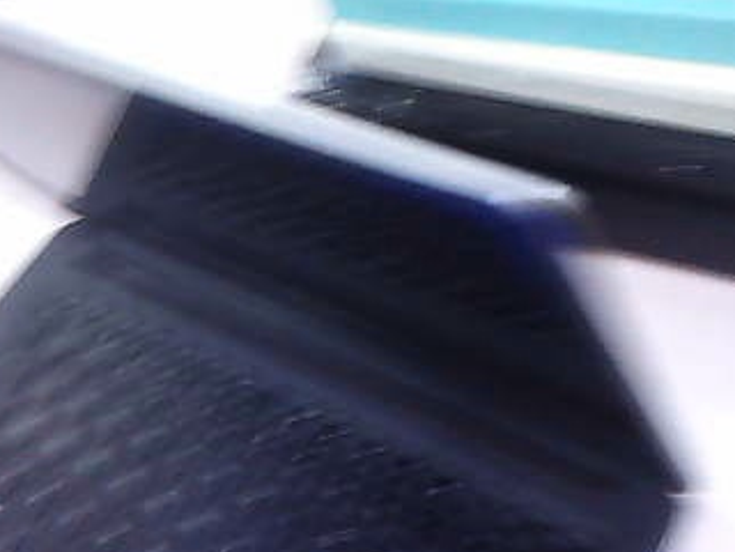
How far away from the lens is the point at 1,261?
20.99 inches

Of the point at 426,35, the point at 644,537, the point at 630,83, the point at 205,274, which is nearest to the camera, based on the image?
the point at 644,537

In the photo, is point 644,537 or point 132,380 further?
point 132,380

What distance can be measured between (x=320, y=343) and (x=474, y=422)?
0.248 feet

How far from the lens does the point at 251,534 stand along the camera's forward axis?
0.396 meters

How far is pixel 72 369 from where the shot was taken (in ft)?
1.512

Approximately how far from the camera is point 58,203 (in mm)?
543

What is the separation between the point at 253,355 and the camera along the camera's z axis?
438 mm

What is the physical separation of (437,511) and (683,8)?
201mm

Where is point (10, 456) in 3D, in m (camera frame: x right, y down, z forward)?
(-0.143, 0.072, 0.446)

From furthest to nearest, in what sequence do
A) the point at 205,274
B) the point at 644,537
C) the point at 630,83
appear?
the point at 205,274 → the point at 630,83 → the point at 644,537

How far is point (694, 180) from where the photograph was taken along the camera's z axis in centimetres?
38.6

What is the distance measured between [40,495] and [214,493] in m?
0.074

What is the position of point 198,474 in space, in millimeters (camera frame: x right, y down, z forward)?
(-64, 76, 415)

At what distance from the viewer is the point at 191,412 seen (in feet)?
1.415

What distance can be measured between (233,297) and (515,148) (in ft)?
0.449

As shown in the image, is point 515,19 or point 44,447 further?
point 44,447

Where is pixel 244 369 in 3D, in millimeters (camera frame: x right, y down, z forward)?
(-50, 38, 435)

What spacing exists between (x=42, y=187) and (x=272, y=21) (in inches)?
5.81

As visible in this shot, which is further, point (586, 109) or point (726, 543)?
point (586, 109)

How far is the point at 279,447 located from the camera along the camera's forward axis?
1.349ft

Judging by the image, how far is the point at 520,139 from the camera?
419mm

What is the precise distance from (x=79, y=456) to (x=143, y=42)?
0.256m
